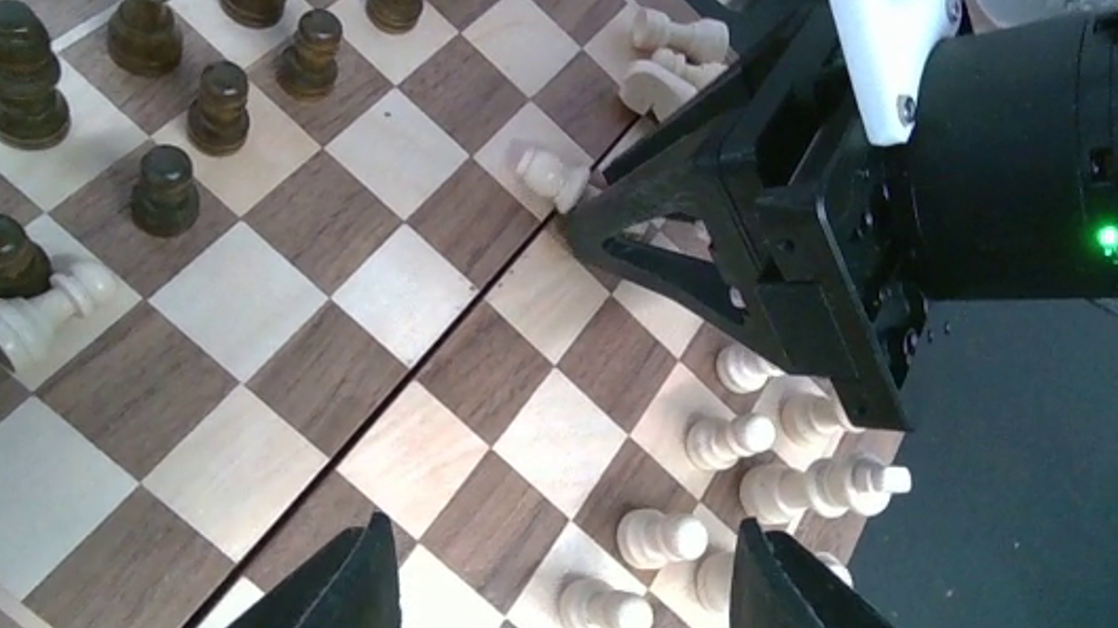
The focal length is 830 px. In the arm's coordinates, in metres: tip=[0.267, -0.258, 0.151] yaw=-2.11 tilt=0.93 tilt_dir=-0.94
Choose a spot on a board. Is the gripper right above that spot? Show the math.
Board: pixel (370, 333)
Going straight down, the gripper lands at: (343, 594)
Gap right in the image ≈ 0.000 m
Gap up in the image ≈ 0.064 m
Image right, in the arm's axes = (cos(yaw), sin(yaw)) = (cos(-2.11), sin(-2.11)) = (-0.513, -0.858)
Image up, in the arm's axes = (-sin(yaw), cos(yaw)) = (0.858, -0.513)
Move = gap right × image right + gap up × image up = 0.000 × (-0.513, -0.858) + 0.064 × (0.858, -0.513) = (0.055, -0.033) m
Target = tip + move = (0.267, -0.258) + (0.055, -0.033) = (0.322, -0.291) m
Length of the move = √(0.055² + (-0.033)²) = 0.064 m
Lined up (within 0.02 m)? 0.064 ≥ 0.02, so no
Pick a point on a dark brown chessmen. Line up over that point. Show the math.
Dark brown chessmen: pixel (26, 106)
Going straight down, the gripper lands at: (343, 594)
Gap right in the image ≈ -0.084 m
Gap up in the image ≈ 0.100 m
Image right, in the arm's axes = (cos(yaw), sin(yaw)) = (cos(-2.11), sin(-2.11)) = (-0.513, -0.858)
Image up, in the arm's axes = (-sin(yaw), cos(yaw)) = (0.858, -0.513)
Move = gap right × image right + gap up × image up = -0.084 × (-0.513, -0.858) + 0.100 × (0.858, -0.513) = (0.129, 0.021) m
Target = tip + move = (0.267, -0.258) + (0.129, 0.021) = (0.396, -0.237) m
Length of the move = √(0.129² + 0.021²) = 0.131 m
Lined up before moving (within 0.02 m)? 0.131 ≥ 0.02, so no
